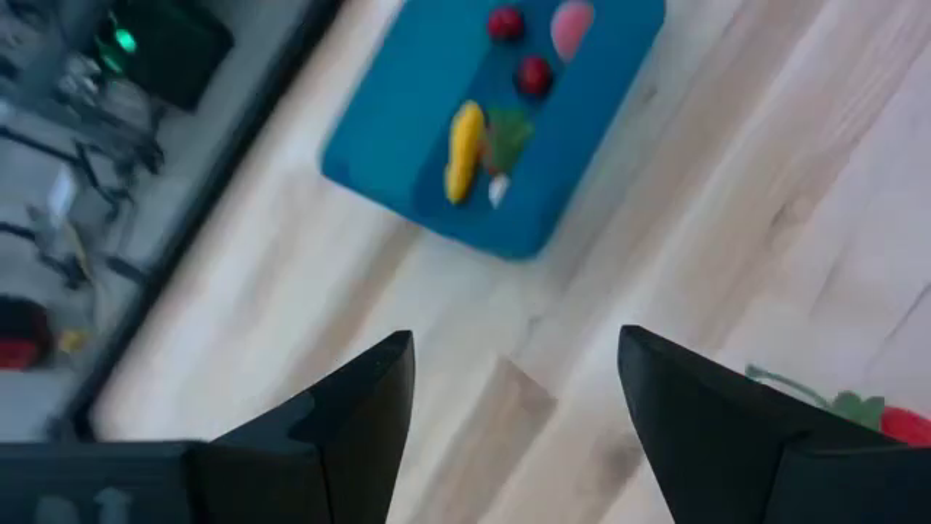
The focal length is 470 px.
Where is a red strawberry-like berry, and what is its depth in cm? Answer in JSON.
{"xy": [534, 73], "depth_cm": 26.8}
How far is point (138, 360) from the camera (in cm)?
42.9
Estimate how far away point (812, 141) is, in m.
0.203
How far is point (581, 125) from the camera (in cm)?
22.7
